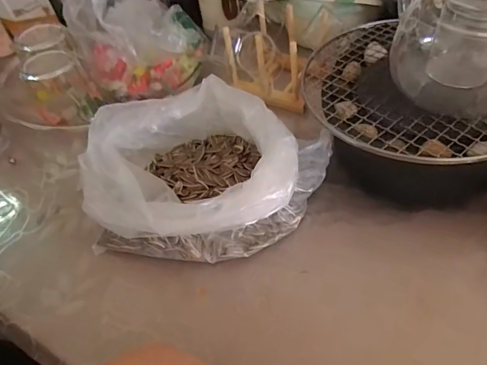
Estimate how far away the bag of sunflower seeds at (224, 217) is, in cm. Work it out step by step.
Edge pixels: (79, 158), (331, 158)
Actual size ≈ 27.9 cm
Apparent size = 331 - 79 = 252 px
Focal length ≈ 380 px
Depth = focal length × actual size / apparent size = 380 × 27.9 / 252 = 42.1 cm
